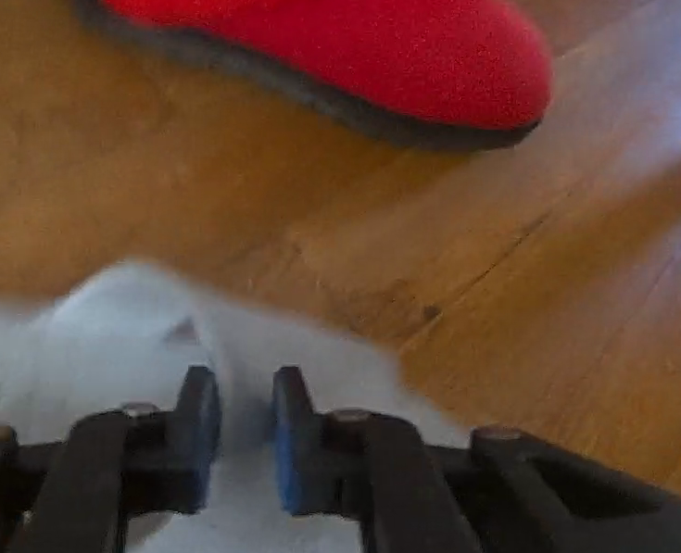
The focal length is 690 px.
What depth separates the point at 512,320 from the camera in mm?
296

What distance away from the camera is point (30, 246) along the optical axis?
239 mm

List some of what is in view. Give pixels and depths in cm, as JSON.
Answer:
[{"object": "floor", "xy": [573, 353], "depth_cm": 29.9}]

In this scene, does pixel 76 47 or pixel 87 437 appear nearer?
pixel 87 437

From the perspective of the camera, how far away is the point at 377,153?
315mm

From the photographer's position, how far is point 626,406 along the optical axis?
29.4 cm

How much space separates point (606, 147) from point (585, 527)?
1.131ft

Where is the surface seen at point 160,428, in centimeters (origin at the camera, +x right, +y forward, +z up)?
(-2.8, 10.3, -2.4)

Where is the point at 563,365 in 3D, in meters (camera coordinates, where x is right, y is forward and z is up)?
(0.100, 0.293, -0.040)

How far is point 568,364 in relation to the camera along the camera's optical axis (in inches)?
11.58

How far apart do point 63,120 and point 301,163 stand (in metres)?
0.106

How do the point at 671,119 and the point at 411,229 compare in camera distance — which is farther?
the point at 671,119

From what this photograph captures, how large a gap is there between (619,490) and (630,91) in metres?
0.394

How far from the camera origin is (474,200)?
1.054 ft

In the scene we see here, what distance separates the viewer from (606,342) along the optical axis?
308 millimetres

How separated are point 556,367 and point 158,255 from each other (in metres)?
0.175

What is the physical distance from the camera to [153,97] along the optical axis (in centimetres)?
29.1
